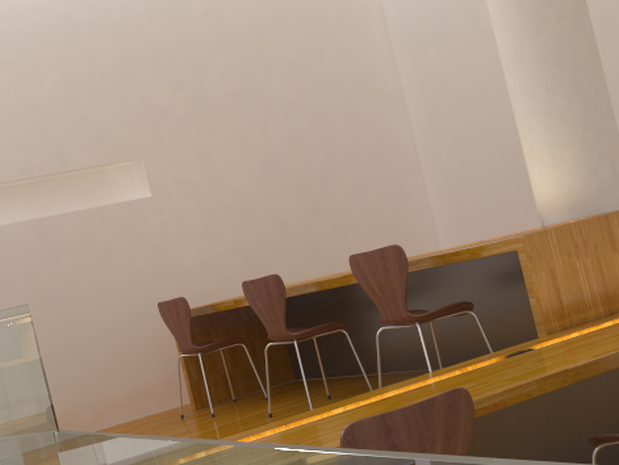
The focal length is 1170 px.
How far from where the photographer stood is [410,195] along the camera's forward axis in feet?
28.7

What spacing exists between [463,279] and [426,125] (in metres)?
3.03

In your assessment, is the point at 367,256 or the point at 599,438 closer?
the point at 599,438

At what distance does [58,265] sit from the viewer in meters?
7.23

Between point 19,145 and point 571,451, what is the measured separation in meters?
4.26

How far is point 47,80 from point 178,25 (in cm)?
104

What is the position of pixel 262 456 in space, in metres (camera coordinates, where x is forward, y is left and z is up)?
(2.04, 0.08, -0.40)

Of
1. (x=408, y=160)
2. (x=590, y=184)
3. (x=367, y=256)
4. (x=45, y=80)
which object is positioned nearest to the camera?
(x=367, y=256)

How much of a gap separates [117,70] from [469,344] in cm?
316

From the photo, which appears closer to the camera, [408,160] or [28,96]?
[28,96]

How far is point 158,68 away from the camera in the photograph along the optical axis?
25.6ft

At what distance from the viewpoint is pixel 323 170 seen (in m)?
8.38

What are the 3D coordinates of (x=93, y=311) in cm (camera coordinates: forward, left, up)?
(731, 137, -50)

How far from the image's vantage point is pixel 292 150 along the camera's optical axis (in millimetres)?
8260

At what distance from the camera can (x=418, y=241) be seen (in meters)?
8.72

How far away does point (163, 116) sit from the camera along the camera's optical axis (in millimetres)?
7776

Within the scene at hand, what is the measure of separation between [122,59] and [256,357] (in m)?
2.16

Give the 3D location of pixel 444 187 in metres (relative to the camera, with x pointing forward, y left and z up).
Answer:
(8.66, -0.99, 0.33)

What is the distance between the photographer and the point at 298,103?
8355mm

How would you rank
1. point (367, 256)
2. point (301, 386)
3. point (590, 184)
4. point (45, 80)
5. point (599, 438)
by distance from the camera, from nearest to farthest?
point (599, 438) < point (367, 256) < point (590, 184) < point (301, 386) < point (45, 80)

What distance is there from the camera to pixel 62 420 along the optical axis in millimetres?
7089

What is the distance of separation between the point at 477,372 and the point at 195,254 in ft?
13.8
